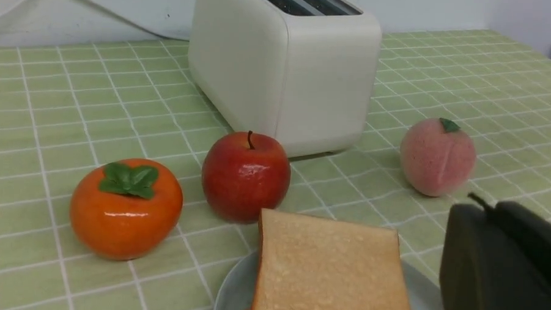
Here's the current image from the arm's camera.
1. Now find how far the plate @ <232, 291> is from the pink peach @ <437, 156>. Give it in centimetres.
25 cm
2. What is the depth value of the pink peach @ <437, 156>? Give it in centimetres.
54 cm
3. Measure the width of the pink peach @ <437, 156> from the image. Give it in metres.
0.07 m
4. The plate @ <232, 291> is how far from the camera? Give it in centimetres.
40 cm
